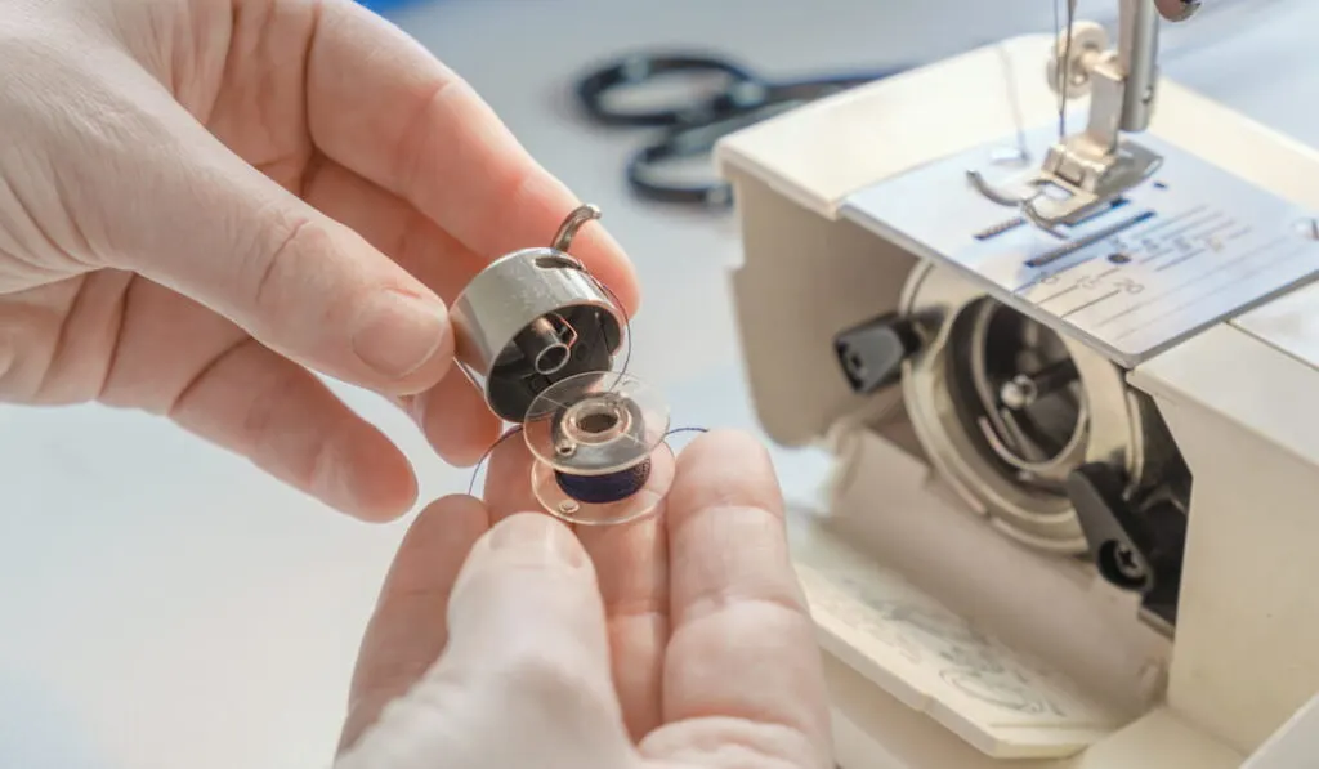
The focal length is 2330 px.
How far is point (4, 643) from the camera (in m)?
0.419
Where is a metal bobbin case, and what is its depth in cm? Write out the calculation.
Pixel: (535, 322)
Edge pixels: (482, 390), (598, 209)
Apparent size = √((598 − 482)² + (390 − 209)²) = 215 px
Actual size ≈ 3.1 cm
Depth = focal length × actual size / apparent size = 2330 × 3.1 / 215 = 33.6 cm
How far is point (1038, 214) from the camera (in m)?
0.372
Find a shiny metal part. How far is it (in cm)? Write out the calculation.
Pixel: (1018, 410)
Edge pixels: (903, 291), (1129, 490)
Apparent size = √((1129 − 903)² + (490 − 291)²) = 301 px
Actual size ≈ 5.1 cm
Depth = focal length × actual size / apparent size = 2330 × 5.1 / 301 = 39.5 cm
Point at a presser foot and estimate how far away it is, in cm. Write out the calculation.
Pixel: (1072, 182)
Edge pixels: (986, 199), (1162, 160)
Apparent size = √((1162 − 986)² + (199 − 160)²) = 180 px
Actual size ≈ 2.9 cm
Depth = focal length × actual size / apparent size = 2330 × 2.9 / 180 = 37.5 cm
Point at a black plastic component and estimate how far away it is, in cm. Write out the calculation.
Pixel: (1131, 537)
Edge pixels: (1081, 465), (1175, 621)
Apparent size = √((1175 − 1081)² + (621 − 465)²) = 182 px
Actual size ≈ 2.9 cm
Depth = focal length × actual size / apparent size = 2330 × 2.9 / 182 = 37.1 cm
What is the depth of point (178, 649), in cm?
41.8
